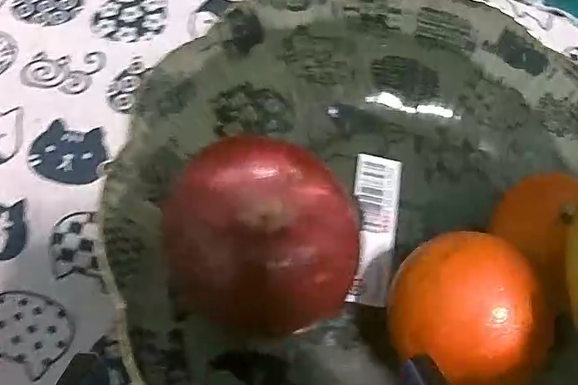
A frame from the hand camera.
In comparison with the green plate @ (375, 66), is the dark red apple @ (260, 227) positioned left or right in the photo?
left
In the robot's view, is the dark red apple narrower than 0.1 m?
Yes.
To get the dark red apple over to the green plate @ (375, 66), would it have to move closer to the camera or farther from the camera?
farther
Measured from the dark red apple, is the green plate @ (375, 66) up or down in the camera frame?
up
